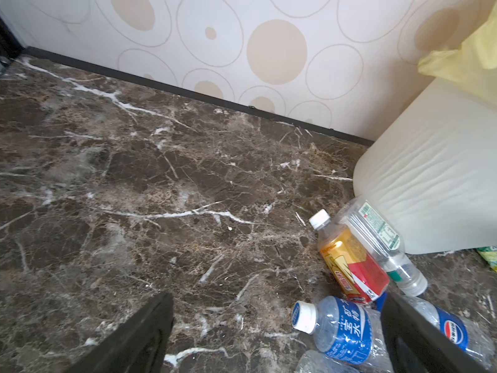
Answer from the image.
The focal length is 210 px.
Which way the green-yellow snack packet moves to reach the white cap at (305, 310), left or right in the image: left.
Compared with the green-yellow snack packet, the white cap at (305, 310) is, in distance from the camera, closer.
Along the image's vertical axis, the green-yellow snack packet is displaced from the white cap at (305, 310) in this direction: up.
